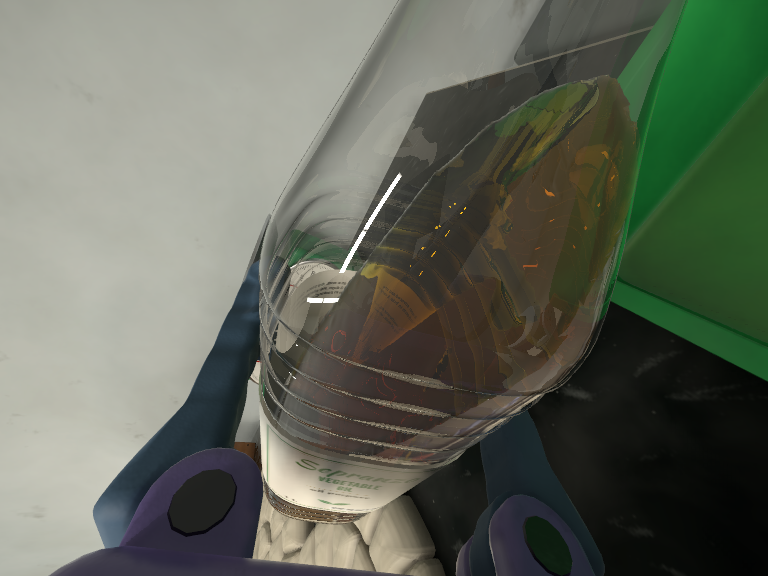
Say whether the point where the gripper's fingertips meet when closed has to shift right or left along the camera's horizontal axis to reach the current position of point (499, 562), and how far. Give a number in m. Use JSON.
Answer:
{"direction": "right", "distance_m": 0.025}

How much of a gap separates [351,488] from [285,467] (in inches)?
0.96

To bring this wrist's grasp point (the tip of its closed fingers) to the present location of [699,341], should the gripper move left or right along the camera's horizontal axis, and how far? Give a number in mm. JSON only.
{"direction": "right", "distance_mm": 103}

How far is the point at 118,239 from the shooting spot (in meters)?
0.544

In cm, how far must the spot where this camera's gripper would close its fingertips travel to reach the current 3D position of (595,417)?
14.7

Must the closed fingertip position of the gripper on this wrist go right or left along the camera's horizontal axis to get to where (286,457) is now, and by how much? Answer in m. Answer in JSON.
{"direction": "left", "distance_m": 0.028}

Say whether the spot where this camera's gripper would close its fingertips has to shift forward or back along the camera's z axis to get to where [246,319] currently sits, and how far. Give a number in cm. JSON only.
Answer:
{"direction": "back", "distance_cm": 4.7}

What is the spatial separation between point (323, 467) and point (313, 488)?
0.029m

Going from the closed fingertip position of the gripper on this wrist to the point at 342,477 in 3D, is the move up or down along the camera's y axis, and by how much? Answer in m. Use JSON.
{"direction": "down", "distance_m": 0.051}

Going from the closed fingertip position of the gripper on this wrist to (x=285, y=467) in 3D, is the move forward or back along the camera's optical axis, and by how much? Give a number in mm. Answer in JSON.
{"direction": "back", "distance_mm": 42}

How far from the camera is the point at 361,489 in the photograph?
0.097 metres

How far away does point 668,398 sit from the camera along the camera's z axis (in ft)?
0.460

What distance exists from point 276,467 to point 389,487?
41 mm

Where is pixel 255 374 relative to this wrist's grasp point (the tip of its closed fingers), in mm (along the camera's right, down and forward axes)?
(-239, 152, 381)

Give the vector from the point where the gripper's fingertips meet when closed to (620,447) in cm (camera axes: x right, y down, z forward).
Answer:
(13.2, 7.6, 1.4)

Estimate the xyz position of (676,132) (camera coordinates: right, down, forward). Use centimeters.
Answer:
(15.8, -8.4, 14.8)

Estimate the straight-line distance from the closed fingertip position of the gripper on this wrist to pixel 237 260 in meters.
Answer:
0.601

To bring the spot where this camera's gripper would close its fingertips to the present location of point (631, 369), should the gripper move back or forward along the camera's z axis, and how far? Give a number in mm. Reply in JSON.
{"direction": "forward", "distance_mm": 20}

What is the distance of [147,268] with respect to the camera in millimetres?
583

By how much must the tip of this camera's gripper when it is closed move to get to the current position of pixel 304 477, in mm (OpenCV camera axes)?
(-24, 55, -41)
